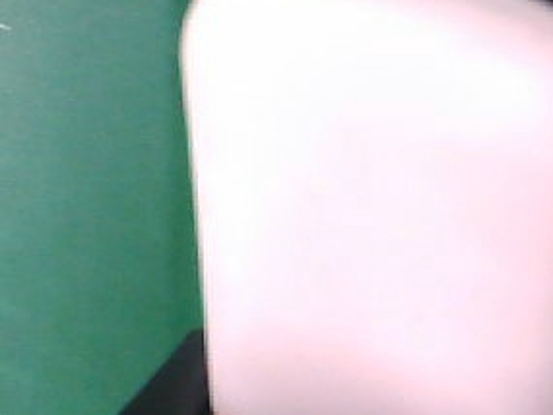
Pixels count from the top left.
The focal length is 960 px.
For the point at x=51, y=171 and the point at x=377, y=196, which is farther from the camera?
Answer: The point at x=51, y=171.
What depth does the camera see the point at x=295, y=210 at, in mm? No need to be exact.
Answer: 89 millimetres.
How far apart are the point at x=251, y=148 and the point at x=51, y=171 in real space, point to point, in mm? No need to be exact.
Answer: 122 millimetres.
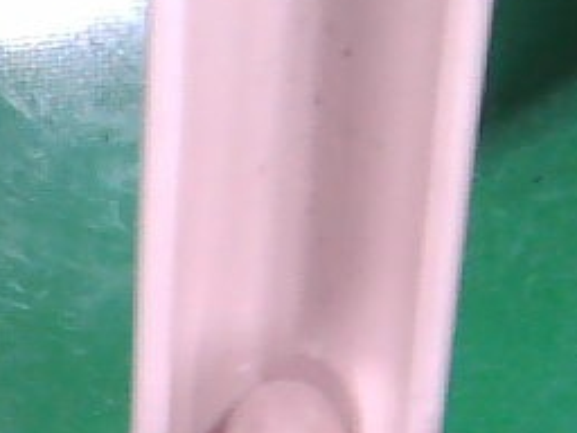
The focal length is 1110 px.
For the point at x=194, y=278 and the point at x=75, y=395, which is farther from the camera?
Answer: The point at x=75, y=395.
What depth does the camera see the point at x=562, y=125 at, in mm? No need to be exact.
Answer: 185 millimetres.
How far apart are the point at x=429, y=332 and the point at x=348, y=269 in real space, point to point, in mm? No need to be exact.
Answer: 12 millimetres.
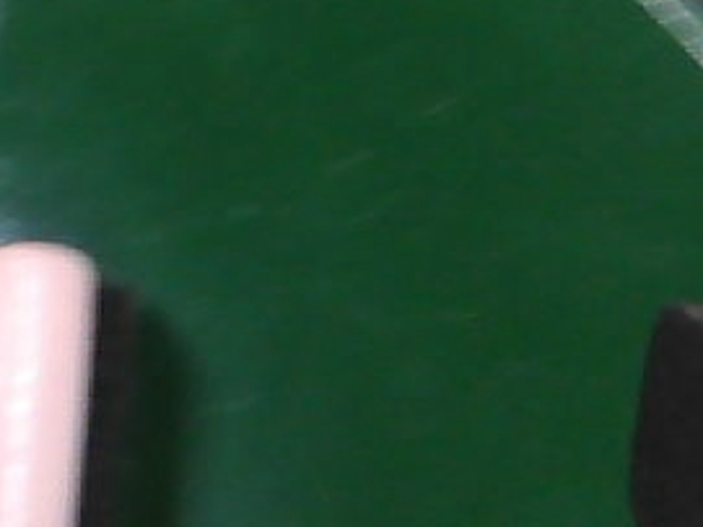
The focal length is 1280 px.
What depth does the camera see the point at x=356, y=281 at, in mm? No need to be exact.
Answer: 404 millimetres.
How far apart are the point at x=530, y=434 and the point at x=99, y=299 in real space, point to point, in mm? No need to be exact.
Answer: 134 millimetres.
